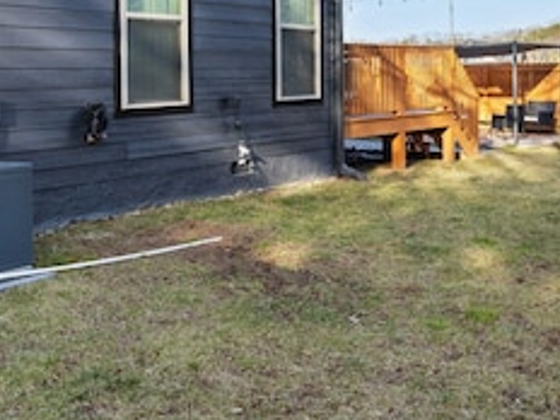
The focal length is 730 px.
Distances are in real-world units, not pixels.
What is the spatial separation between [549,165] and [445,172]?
1995 mm

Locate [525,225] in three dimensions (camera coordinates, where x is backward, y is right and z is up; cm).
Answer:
(-670, 214, -10)

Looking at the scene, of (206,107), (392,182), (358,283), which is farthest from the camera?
(392,182)

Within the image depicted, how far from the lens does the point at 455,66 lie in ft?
37.9

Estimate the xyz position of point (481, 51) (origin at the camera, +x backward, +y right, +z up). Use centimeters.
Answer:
(-1367, 373, 299)

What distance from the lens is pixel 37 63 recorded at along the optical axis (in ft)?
18.9

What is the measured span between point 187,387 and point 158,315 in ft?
3.21

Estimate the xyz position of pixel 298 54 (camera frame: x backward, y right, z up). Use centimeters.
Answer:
(-848, 20, 185)

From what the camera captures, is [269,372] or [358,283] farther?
[358,283]

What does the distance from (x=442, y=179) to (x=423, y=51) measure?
2318mm

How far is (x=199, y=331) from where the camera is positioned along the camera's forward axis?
388 centimetres

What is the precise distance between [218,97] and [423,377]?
15.3ft

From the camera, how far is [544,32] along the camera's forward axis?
120 ft

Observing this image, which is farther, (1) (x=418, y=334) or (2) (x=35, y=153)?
(2) (x=35, y=153)

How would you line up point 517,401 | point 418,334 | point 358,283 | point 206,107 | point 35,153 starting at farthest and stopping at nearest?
point 206,107 → point 35,153 → point 358,283 → point 418,334 → point 517,401

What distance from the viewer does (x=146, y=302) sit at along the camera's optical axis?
14.2ft

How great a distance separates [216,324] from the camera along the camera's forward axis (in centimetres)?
399

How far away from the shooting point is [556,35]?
35481 millimetres

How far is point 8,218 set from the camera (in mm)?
4615

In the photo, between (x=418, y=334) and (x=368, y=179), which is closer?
(x=418, y=334)

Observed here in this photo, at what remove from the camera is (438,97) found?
11.2 metres

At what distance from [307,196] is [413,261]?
9.07 feet

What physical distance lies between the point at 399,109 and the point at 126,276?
6.49 metres
